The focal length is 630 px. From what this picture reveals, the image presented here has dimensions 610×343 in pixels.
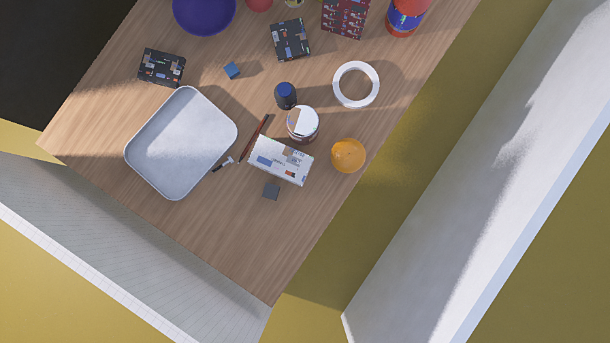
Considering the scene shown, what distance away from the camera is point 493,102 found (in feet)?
6.753

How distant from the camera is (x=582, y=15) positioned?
5.196 feet

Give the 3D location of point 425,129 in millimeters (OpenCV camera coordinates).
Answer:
(428, -149, 2261)

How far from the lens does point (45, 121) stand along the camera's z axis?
5.660ft

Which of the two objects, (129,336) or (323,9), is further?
(129,336)

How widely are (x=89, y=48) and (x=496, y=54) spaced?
1.395 metres

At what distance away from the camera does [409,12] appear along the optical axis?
1260mm

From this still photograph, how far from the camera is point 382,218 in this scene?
2.238 m

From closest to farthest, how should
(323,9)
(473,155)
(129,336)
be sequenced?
(323,9), (473,155), (129,336)

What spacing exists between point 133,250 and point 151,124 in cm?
31.2

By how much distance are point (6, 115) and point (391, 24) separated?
938 millimetres

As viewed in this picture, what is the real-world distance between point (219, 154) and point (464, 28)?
1.257 metres

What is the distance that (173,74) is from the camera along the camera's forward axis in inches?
55.25

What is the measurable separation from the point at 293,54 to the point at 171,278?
549 millimetres

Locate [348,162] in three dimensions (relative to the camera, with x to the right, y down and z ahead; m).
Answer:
(0.093, -0.018, 1.344)

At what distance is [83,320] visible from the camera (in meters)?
2.221

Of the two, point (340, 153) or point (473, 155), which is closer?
point (340, 153)

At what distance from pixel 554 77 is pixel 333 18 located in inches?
20.71

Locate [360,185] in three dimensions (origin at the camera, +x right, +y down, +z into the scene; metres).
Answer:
(0.196, 0.049, 2.248)

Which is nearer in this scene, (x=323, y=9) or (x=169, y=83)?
(x=323, y=9)

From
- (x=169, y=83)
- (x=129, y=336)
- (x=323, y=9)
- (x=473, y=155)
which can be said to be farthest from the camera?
(x=129, y=336)

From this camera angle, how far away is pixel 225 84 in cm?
142.7

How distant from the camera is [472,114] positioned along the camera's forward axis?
226.3 centimetres
